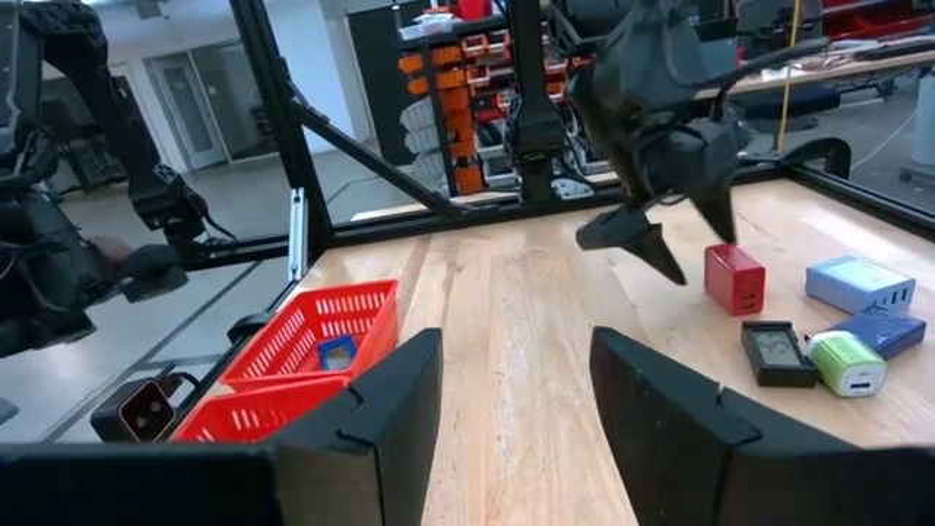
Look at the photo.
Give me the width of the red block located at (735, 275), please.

5.3 centimeters

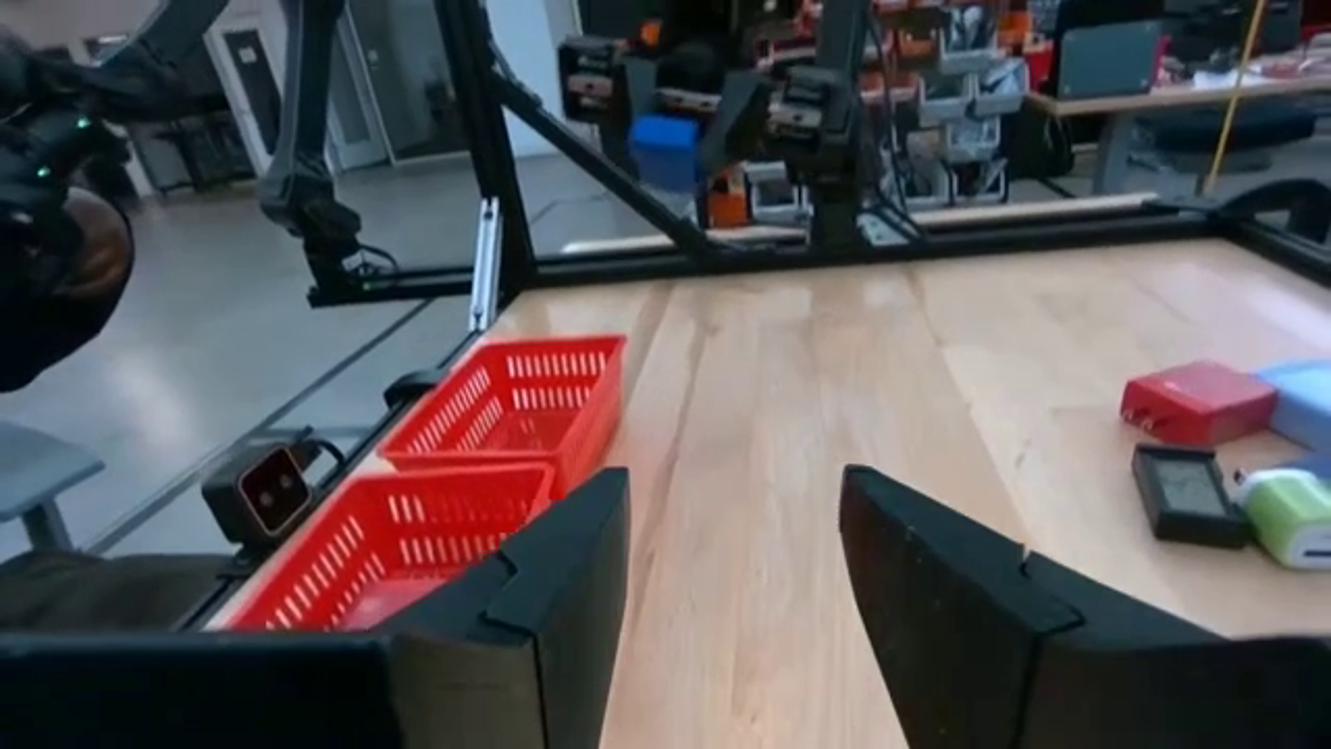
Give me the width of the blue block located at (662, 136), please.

3.9 centimeters

